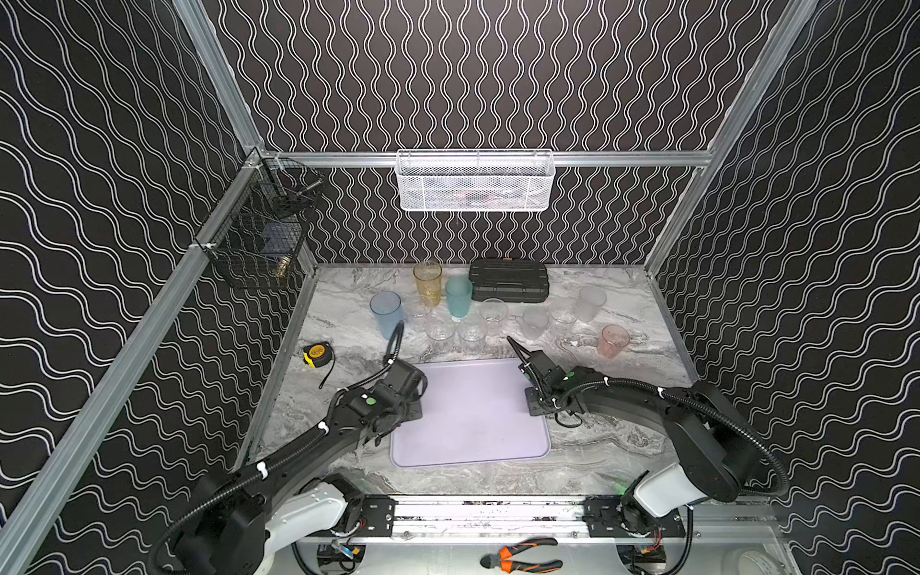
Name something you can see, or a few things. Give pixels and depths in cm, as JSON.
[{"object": "orange handled pliers", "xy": [502, 559], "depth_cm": 70.0}, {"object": "white round lid", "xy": [746, 561], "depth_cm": 71.4}, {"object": "black wire basket", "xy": [256, 234], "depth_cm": 95.2}, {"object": "yellow black tape measure", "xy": [316, 354], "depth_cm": 97.5}, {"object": "white wire basket", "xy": [463, 180], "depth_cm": 61.5}]
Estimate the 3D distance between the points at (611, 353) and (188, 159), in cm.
109.5
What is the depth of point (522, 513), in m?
0.773
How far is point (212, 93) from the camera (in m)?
0.795
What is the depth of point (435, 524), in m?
0.756
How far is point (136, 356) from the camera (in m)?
0.558
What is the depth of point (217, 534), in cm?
43.0
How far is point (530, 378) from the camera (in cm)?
74.6
